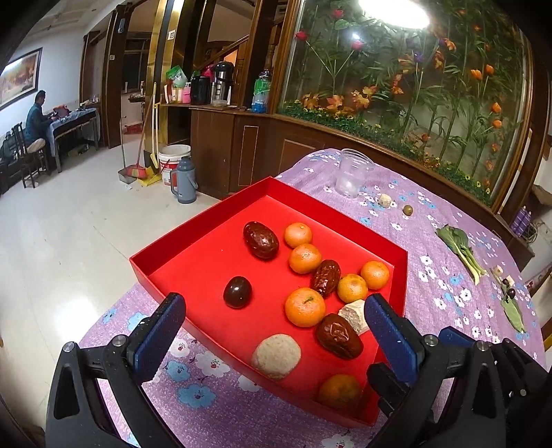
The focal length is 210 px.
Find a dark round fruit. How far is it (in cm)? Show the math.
Pixel: (237, 291)
Edge pixels: (230, 307), (246, 278)
Size in the image = sqrt((246 - 230)**2 + (307 - 278)**2) = 33 px
Physical size ~ 2.9 cm
Distance = focal length * physical size / size in the image = 210 * 2.9 / 33 = 18.5 cm
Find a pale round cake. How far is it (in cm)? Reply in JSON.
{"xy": [276, 352], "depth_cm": 12.9}
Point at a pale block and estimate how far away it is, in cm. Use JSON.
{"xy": [354, 314], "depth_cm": 17.0}
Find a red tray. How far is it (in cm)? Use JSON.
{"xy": [207, 241], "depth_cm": 23.2}
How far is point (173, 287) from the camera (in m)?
0.179
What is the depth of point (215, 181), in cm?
161.3
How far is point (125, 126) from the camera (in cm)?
286.2
